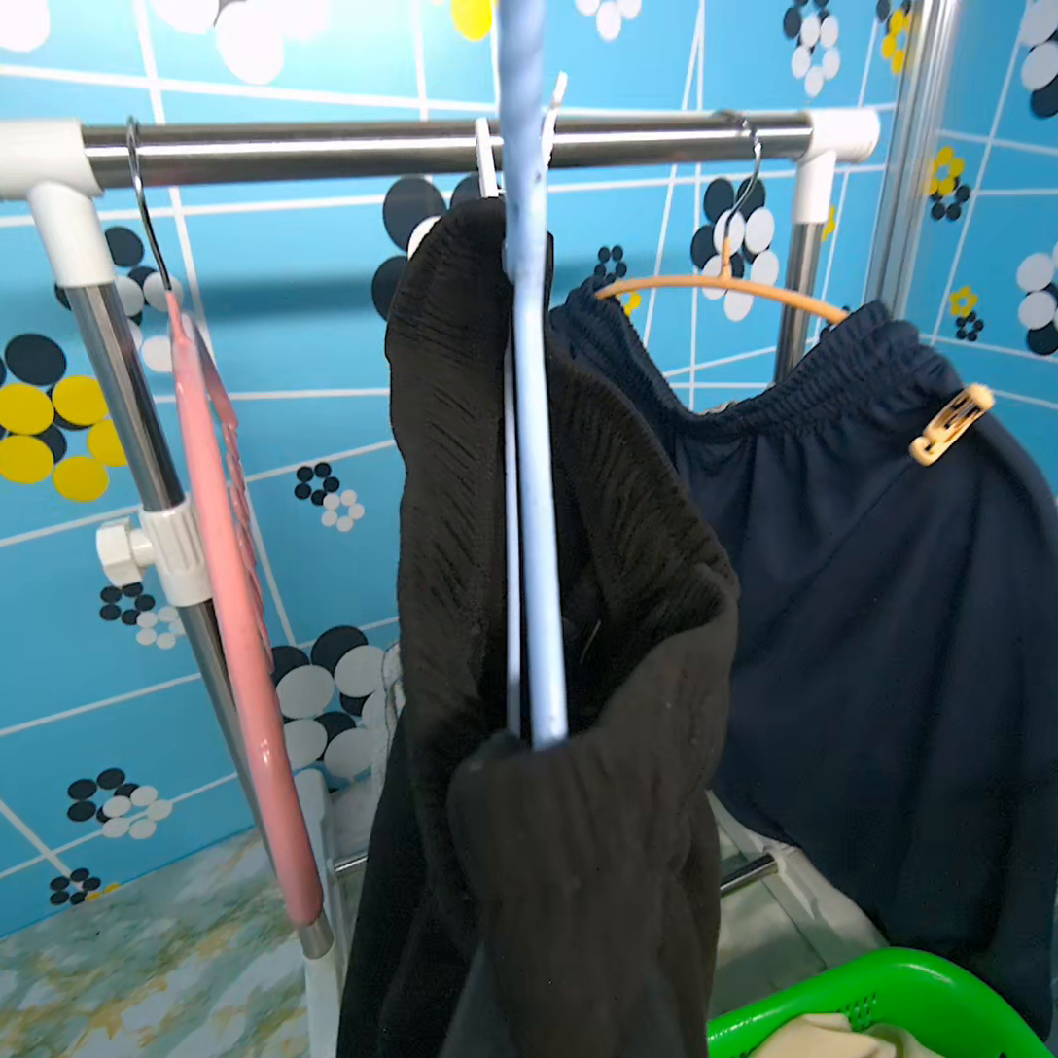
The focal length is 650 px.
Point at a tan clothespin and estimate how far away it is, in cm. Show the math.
Pixel: (968, 406)
Edges: (914, 458), (987, 388)
Size in the image = √((987 - 914)² + (458 - 388)²) = 101 px
Physical size ≈ 5.2 cm
Distance = focal length · physical size / size in the image = 650 · 5.2 / 101 = 33.5 cm
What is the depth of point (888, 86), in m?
0.72
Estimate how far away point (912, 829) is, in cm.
45.5
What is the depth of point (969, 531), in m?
0.38
